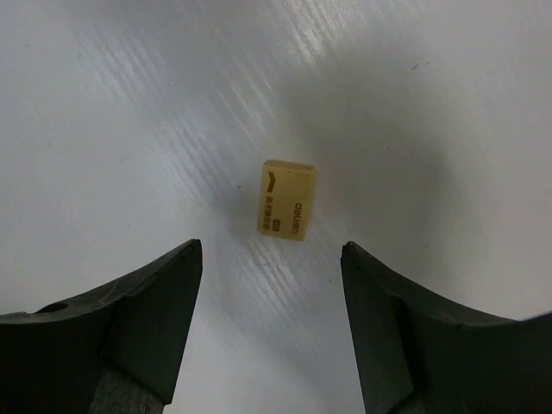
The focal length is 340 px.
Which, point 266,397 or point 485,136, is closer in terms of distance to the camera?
point 485,136

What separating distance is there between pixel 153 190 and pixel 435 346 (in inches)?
5.57

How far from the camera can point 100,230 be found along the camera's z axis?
17.5cm

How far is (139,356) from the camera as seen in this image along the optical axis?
0.285 ft

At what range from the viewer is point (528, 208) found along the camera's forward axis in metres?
0.14

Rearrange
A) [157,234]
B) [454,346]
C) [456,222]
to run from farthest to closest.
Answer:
[157,234] > [456,222] > [454,346]

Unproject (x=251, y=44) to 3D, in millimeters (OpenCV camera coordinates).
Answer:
(-13, -64, 134)

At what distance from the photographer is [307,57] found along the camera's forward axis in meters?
0.13

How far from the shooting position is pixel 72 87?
5.90 inches

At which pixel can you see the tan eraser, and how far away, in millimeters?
(288, 197), 143 millimeters

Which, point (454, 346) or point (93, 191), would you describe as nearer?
point (454, 346)

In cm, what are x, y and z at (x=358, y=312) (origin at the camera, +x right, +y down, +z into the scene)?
(2.5, 3.6, 11.4)

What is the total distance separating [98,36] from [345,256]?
0.453ft

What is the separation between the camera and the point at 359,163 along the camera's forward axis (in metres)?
0.14

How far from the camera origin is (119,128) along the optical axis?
0.505ft

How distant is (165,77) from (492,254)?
16.3 cm

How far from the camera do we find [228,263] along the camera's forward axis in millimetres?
171

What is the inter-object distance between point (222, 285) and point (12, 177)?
0.12 meters
